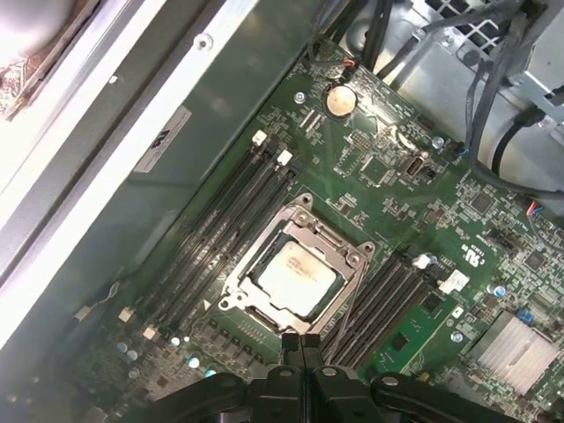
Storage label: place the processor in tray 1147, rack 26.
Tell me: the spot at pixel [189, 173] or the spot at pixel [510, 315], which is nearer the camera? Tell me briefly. That would be the spot at pixel [189, 173].
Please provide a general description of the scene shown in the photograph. The photograph shows the inside of a computer chassis with a green circuit board. A processor sits in a metal-framed socket between groups of long, dark slots, and dark cables run along the upper right. A black gripper is visible at the bottom edge, and metal panels of the chassis occupy the left side.
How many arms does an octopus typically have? An octopus typically has eight arms.
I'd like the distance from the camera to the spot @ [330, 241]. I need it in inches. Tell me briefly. The spot @ [330, 241] sits about 9.5 inches away.
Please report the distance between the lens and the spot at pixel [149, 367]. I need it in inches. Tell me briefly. That's 9.9 inches.
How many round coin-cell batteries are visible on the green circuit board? There is one round coin-cell battery visible on the board.
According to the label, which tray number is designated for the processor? Tray 1147.
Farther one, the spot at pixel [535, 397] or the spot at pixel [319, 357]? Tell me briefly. I think the spot at pixel [535, 397].
